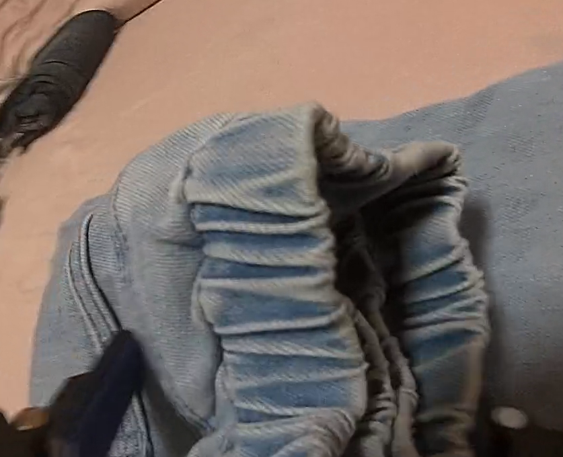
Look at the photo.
Measured from the camera, the point at column 130, row 79 sits behind the bunched waistband located at column 339, row 326 by 358 mm.
The photo places the point at column 451, row 397 at a depth of 83 mm.
From the camera's viewpoint, the farther of the point at column 215, row 271 and the point at column 520, row 300 is the point at column 520, row 300.
The distance between the lens and the point at column 230, row 18 is 348 mm.
The point at column 239, row 173 lies at roughly 72 mm from the camera.
The depth of the point at column 217, row 245 is 74 mm.
From the point at column 451, row 397 to the point at column 215, row 271 it is 60 mm.
